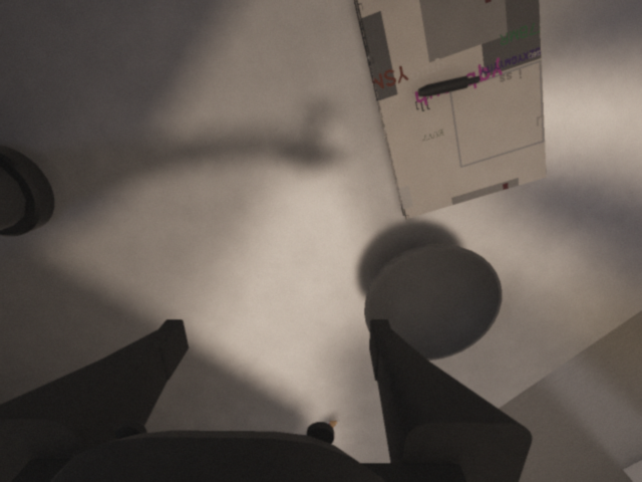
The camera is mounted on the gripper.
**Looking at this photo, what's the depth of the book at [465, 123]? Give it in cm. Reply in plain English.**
The book at [465, 123] sits 27.8 centimeters from the camera.

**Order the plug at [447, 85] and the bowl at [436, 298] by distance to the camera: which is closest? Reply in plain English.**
The plug at [447, 85] and the bowl at [436, 298] differ in depth, and the closer of them is the plug.

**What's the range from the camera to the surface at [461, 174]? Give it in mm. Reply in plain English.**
The distance between the lens and the surface at [461, 174] is 296 millimeters.

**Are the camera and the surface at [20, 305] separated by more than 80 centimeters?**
Nope

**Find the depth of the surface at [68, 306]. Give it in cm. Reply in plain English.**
From the lens, the surface at [68, 306] is about 36.5 centimeters away.

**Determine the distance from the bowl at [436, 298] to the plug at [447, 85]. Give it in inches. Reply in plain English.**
A string stretched from the bowl at [436, 298] to the plug at [447, 85] would measure 8.9 inches.

